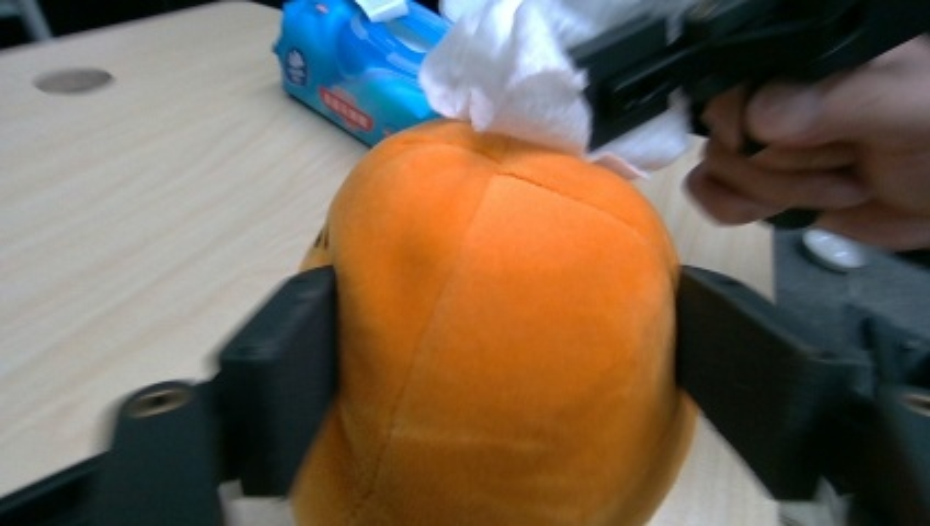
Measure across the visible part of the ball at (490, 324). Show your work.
Physical size: about 6.0 cm
Edges: (341, 324), (672, 324)
Size in pixels = 672 - 341 = 331 px
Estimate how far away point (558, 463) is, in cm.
7.4
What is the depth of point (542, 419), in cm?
7.4
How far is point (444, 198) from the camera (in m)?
0.09
